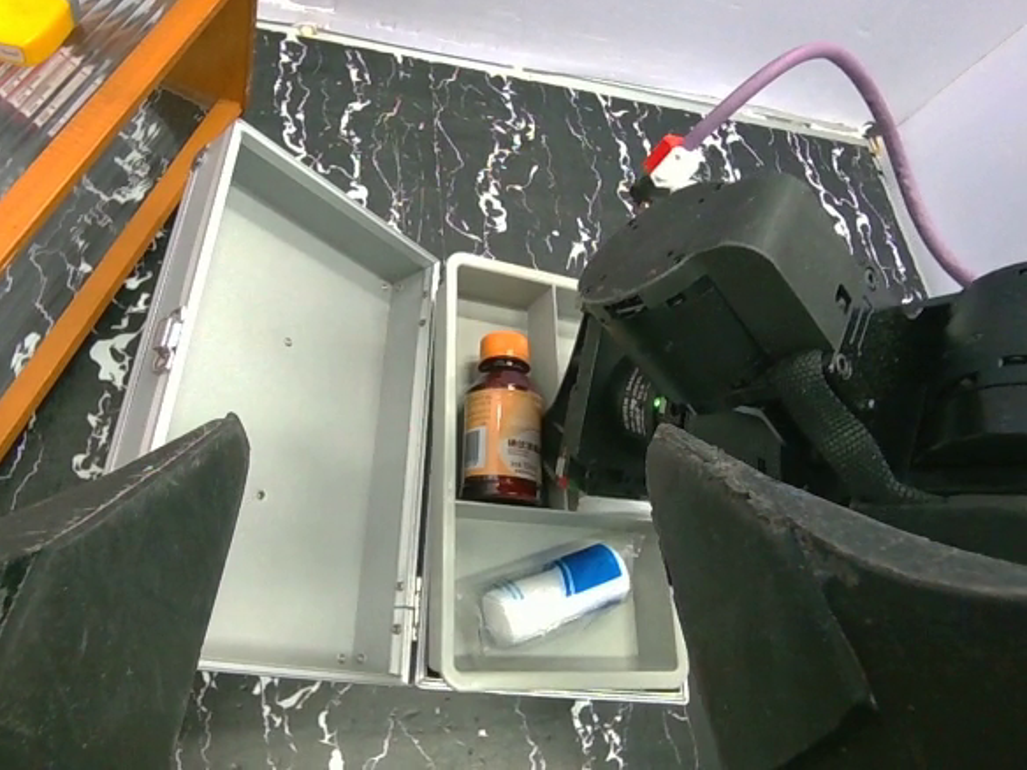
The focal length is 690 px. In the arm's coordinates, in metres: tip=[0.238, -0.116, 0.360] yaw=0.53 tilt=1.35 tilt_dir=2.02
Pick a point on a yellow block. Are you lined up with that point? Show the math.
Yellow block: pixel (16, 18)
Where the gripper would land if it went straight down: (301, 584)
Error right in the picture ≈ -0.186 m
Error up in the picture ≈ 0.269 m
Picture right, in the arm's axes = (cos(yaw), sin(yaw)) = (cos(0.53), sin(0.53)) = (0.863, 0.506)
Picture up, in the arm's axes = (-sin(yaw), cos(yaw)) = (-0.506, 0.863)
Move = error right × picture right + error up × picture up = -0.186 × (0.863, 0.506) + 0.269 × (-0.506, 0.863) = (-0.297, 0.138) m
New position = tip + move = (0.238, -0.116) + (-0.297, 0.138) = (-0.059, 0.022) m
Length of the move = √((-0.297)² + 0.138²) = 0.327 m
Lined up (within 0.02 m)? 0.327 ≥ 0.02, so no
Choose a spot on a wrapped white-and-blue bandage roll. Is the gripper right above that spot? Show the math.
Wrapped white-and-blue bandage roll: pixel (556, 591)
Where the gripper would land if it went straight down: (301, 584)
Error right in the picture ≈ 0.130 m
Error up in the picture ≈ 0.000 m
Picture right, in the arm's axes = (cos(yaw), sin(yaw)) = (cos(0.53), sin(0.53)) = (0.863, 0.506)
Picture up, in the arm's axes = (-sin(yaw), cos(yaw)) = (-0.506, 0.863)
Move = error right × picture right + error up × picture up = 0.130 × (0.863, 0.506) + 0.000 × (-0.506, 0.863) = (0.112, 0.066) m
New position = tip + move = (0.238, -0.116) + (0.112, 0.066) = (0.350, -0.050) m
Length of the move = √(0.112² + 0.066²) = 0.130 m
Lined up (within 0.02 m)? 0.130 ≥ 0.02, so no
